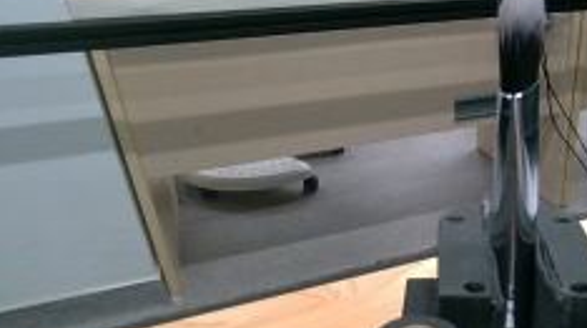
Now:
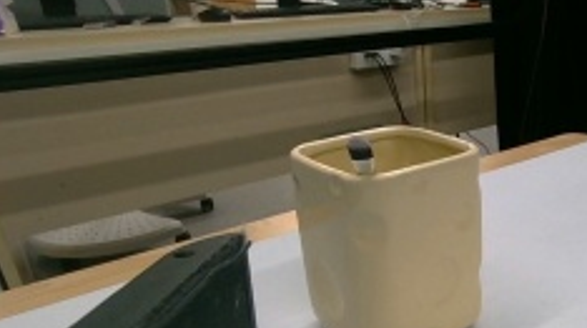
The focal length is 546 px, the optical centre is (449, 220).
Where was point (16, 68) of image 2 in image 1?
[151, 22]
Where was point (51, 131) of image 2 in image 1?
[191, 76]
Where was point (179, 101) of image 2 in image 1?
[315, 52]
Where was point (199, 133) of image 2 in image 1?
[331, 88]
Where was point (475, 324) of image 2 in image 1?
out of view
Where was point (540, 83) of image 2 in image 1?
out of view
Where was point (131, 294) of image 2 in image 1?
on the gripper
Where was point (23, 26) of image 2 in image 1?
out of view
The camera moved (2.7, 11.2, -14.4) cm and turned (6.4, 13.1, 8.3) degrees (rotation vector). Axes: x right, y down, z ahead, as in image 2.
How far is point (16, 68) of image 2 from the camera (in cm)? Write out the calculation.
Same point in image 1: (151, 22)
Lens distortion: too large to triangulate
Depth by eye ≈ 89.3 cm
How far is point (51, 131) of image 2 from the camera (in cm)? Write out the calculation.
Same point in image 1: (191, 76)
Lens distortion: small
Without the rotation = (191, 76) rotated by (-6.4, -13.1, -8.3) degrees = (7, 176)
Shift in y = 176 - 131 = 45 px
Pixels from centre = 176 - 220 = -44 px
Depth = (focal length * move down - pixels from centre * move ahead) / shift = (546 * 11.2 - (-44) * (-14.4)) / 45 = (6115.2 - 633.6) / 45 = 5481.6 / 45 = 121.8 cm
